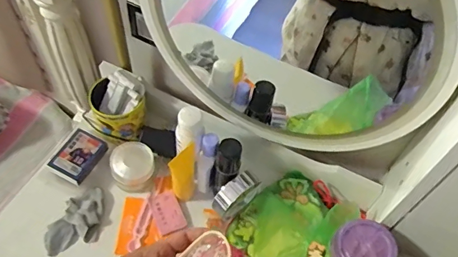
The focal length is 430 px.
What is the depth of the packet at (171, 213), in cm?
68.4
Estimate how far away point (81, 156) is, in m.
0.685
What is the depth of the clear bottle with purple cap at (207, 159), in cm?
67.1
